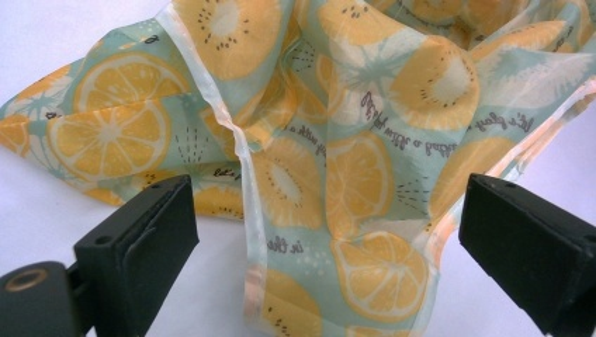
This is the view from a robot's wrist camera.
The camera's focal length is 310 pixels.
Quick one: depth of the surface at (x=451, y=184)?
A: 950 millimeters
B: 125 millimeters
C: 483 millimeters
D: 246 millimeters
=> B
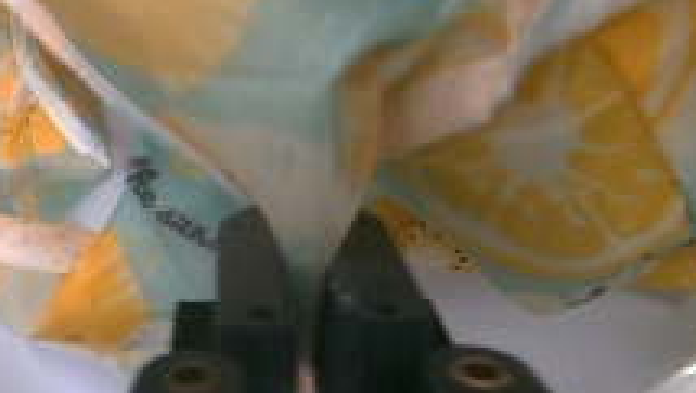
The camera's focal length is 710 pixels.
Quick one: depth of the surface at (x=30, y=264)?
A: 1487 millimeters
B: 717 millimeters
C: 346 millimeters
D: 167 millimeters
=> D
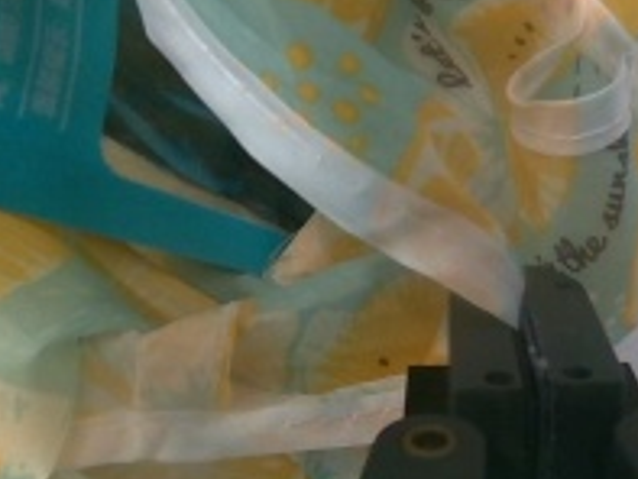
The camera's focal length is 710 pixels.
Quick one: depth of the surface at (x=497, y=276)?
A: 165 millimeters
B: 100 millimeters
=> B
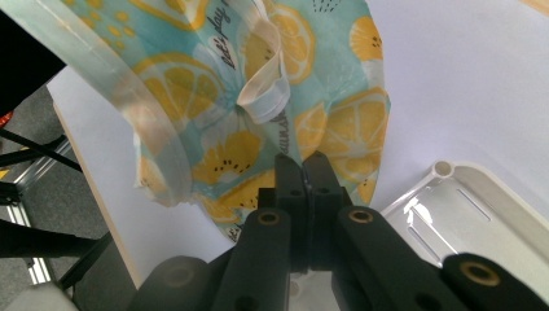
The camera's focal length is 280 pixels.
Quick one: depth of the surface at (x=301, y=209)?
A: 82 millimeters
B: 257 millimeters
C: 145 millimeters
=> A
